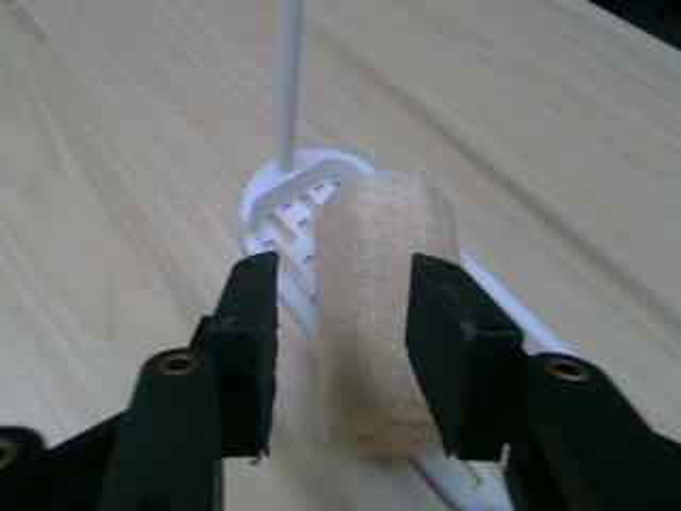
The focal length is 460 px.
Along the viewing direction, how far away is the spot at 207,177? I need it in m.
0.209 metres

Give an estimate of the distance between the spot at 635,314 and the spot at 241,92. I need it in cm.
20.9 centimetres

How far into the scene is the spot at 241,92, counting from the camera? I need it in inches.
9.5 inches

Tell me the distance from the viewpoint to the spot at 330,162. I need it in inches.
8.1 inches

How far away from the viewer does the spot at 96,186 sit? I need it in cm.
19.8 centimetres

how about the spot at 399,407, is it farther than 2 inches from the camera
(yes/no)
Yes

